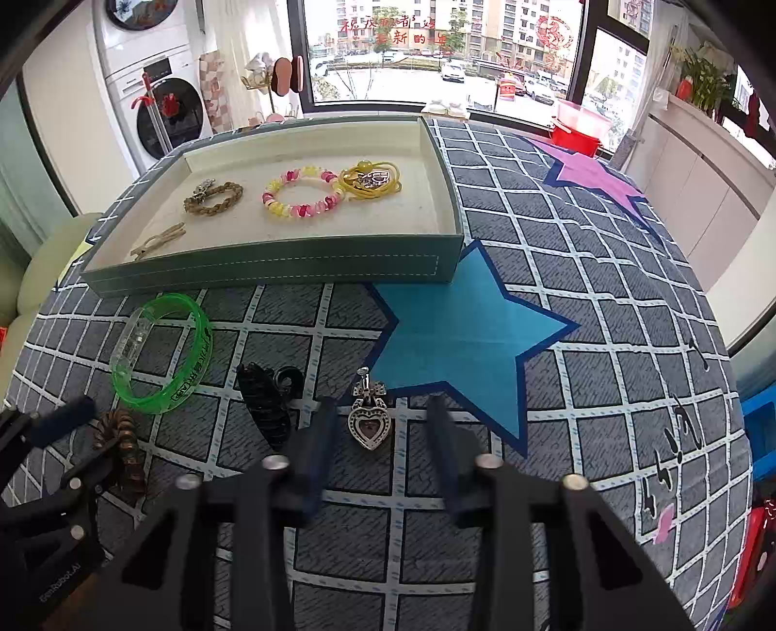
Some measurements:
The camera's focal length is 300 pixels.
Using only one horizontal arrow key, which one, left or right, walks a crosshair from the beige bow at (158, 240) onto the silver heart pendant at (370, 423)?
right

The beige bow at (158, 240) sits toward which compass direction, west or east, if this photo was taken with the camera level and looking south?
east

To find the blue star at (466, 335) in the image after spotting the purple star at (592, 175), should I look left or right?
left

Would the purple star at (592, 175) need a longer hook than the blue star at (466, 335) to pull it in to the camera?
yes

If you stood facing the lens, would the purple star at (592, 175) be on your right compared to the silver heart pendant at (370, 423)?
no

